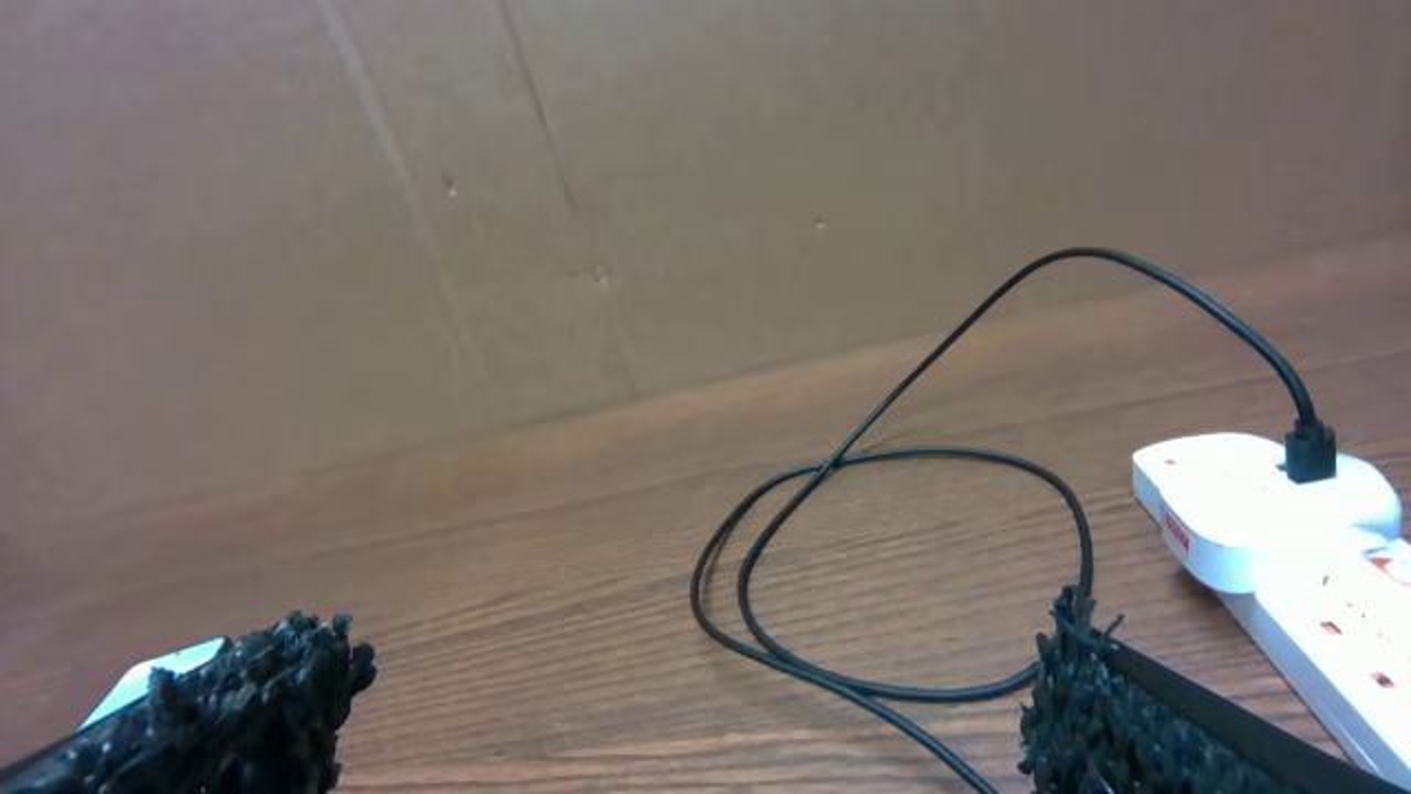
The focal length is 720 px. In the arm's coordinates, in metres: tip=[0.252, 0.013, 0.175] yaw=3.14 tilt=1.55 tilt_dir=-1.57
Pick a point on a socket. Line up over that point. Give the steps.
Socket: at (1290, 530)
Where the gripper would land: below the picture
Offset right in the picture ≈ 0.184 m
Offset up in the picture ≈ 0.141 m
Picture right, in the arm's axes = (cos(yaw), sin(yaw)) = (cos(3.14), sin(3.14)) = (-1.000, 0.002)
Picture up, in the arm's axes = (-sin(yaw), cos(yaw)) = (-0.002, -1.000)
Move = offset right × picture right + offset up × picture up = 0.184 × (-1.000, 0.002) + 0.141 × (-0.002, -1.000) = (-0.184, -0.141) m
Target = tip + move = (0.252, 0.013) + (-0.184, -0.141) = (0.068, -0.128) m
Length of the move = √((-0.184)² + (-0.141)²) = 0.232 m
Lined up before moving (within 0.02 m)? 0.232 ≥ 0.02, so no
